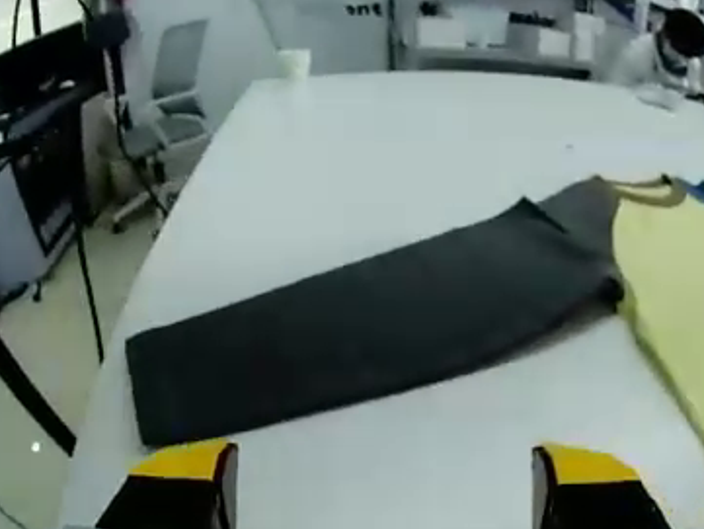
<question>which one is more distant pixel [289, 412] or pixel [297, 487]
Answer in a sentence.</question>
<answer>Pixel [289, 412] sits farther back.</answer>
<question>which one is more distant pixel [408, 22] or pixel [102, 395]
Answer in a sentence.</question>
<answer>Pixel [408, 22] sits farther back.</answer>
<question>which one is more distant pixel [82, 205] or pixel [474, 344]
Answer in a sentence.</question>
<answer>Pixel [82, 205] sits farther back.</answer>
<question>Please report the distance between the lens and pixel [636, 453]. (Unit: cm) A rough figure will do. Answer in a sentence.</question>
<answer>Its depth is about 15 cm.</answer>
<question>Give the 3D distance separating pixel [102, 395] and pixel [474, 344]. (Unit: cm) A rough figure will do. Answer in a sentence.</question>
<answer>The distance is about 22 cm.</answer>
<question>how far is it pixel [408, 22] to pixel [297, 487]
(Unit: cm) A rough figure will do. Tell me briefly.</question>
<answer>Looks like 235 cm.</answer>
